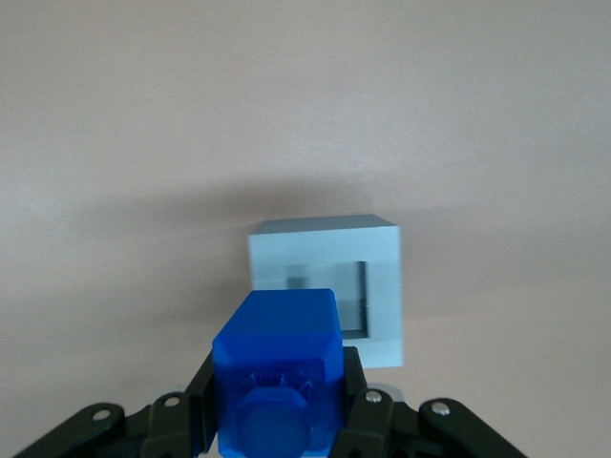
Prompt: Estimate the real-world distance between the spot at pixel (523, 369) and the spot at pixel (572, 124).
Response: Approximately 213 millimeters.

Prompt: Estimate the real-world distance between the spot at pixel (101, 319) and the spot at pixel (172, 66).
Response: Approximately 215 millimeters.

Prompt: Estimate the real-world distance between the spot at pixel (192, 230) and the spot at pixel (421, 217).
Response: Approximately 188 millimeters.

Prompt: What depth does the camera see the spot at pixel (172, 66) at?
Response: Approximately 283 millimeters.

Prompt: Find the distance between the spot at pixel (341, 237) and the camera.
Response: Approximately 225 millimeters.

